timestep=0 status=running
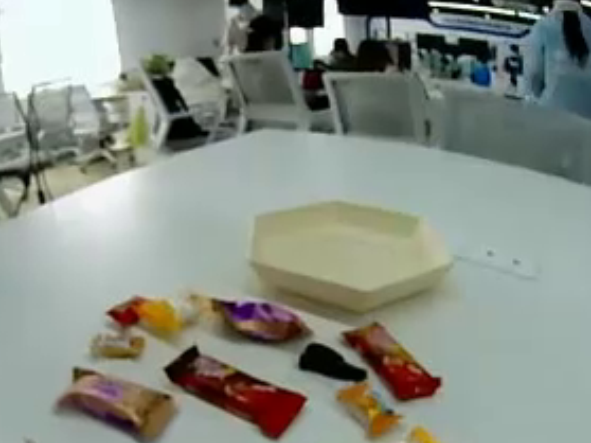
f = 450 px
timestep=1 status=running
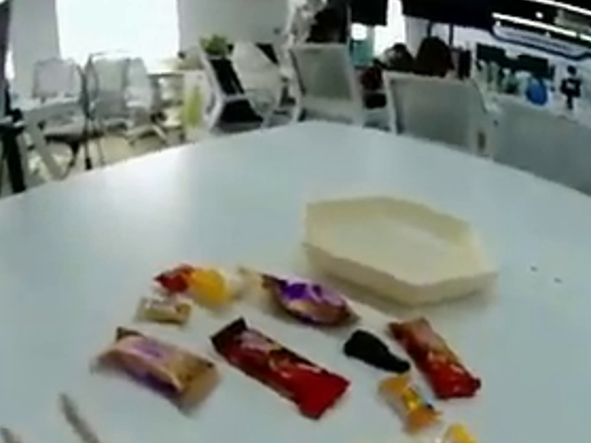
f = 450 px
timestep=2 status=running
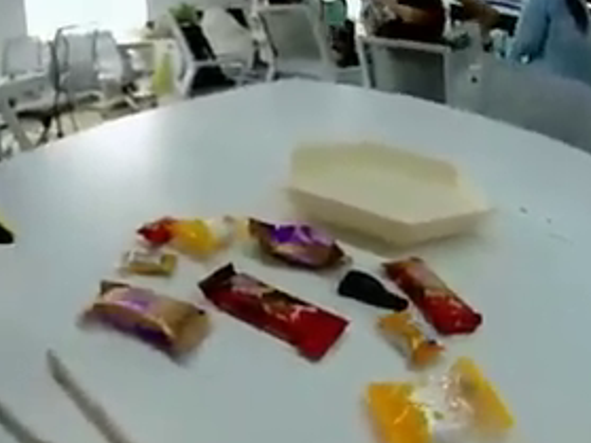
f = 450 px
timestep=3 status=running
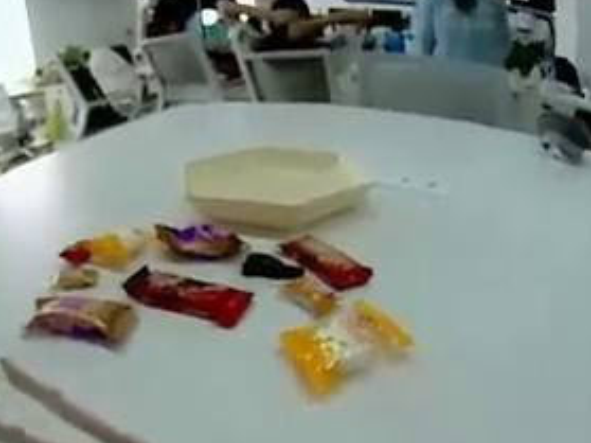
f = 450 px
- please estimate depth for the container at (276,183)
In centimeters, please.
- About 54.8 cm
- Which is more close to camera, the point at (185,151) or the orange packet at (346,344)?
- The orange packet at (346,344)
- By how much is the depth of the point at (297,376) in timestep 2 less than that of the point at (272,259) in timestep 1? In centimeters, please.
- 20.5 cm
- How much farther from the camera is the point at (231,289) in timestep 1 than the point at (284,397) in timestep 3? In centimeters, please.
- 12.3 cm
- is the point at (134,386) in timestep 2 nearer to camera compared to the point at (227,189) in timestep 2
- Yes
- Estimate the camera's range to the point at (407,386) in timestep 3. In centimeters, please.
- About 24.2 cm
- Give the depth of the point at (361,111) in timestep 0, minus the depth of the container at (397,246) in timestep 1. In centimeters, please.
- 153.7 cm
